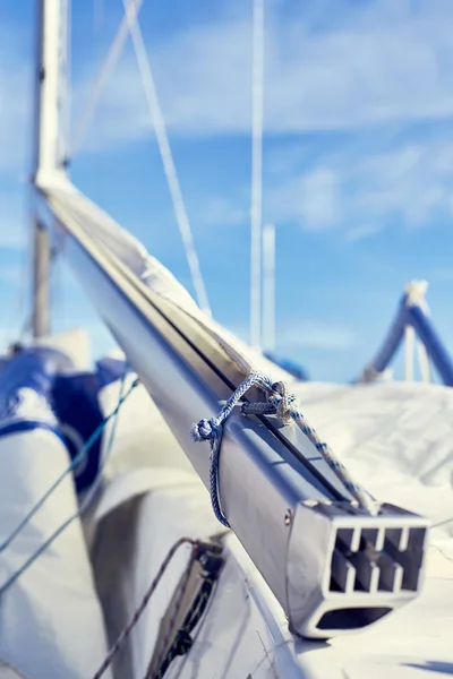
- the knotted rope at (285, 414) depth (from camera): 100 cm
- the point at (374, 567) z distance from camera: 83 cm
- viewer distance to the point at (225, 455): 100 cm
- the point at (292, 558) depth estimate: 87 cm
- sensor-to-point at (370, 527) distance: 83 cm
- the point at (374, 567) ↔ the knotted rope at (285, 414) distance: 20 cm
